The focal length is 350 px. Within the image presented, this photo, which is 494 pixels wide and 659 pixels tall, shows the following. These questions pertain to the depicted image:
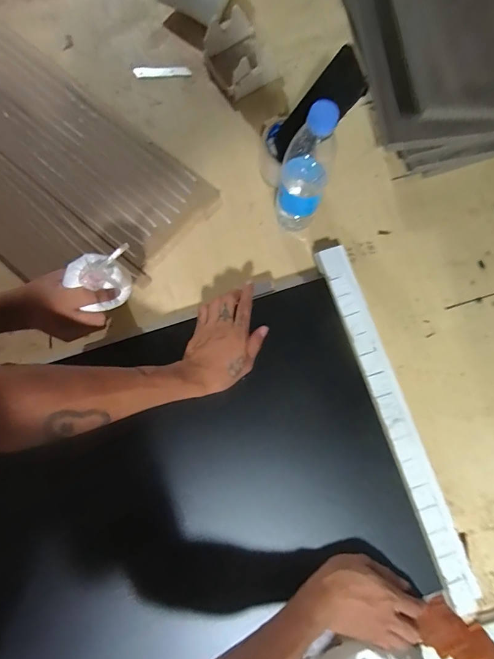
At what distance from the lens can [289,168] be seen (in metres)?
0.51

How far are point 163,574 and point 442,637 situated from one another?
384 mm

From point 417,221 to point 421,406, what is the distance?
0.31 metres

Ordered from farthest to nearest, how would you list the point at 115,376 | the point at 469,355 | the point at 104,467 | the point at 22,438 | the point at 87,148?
the point at 87,148 → the point at 469,355 → the point at 104,467 → the point at 115,376 → the point at 22,438

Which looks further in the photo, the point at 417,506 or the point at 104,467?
the point at 104,467

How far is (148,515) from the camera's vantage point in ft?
1.53

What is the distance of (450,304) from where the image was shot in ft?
1.82

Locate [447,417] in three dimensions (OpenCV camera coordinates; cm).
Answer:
(30.3, 13.4, 51.7)

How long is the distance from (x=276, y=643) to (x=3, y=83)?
0.98 meters

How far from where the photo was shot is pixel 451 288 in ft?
1.84

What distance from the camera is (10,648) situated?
0.41m

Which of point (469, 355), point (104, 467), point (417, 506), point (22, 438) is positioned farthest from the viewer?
point (469, 355)

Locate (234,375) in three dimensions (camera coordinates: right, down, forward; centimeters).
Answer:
(-1.6, 6.2, 46.1)

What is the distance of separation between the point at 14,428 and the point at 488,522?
1.992 feet

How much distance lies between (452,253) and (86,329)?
1.868ft

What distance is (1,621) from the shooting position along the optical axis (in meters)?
0.41

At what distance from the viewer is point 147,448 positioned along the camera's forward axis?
0.51 meters

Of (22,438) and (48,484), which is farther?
(48,484)

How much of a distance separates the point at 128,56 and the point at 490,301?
76.6 centimetres

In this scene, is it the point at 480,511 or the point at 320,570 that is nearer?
the point at 320,570

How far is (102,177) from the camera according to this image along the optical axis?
0.61m

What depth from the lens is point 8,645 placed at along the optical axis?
1.346 feet

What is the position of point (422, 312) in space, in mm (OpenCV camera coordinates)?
(279, -26, 555)
